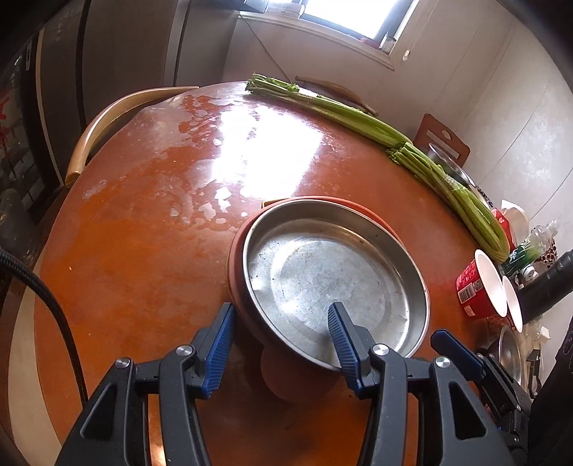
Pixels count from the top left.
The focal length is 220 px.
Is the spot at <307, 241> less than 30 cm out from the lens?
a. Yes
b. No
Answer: a
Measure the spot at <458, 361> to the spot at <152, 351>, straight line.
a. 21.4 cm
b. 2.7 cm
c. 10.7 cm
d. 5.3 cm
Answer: a
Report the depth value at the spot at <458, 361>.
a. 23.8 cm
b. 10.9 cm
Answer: b
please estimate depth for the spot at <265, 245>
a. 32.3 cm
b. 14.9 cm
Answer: b
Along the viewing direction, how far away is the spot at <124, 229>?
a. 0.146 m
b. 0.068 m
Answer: a
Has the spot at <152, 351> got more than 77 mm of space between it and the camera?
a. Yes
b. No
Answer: a
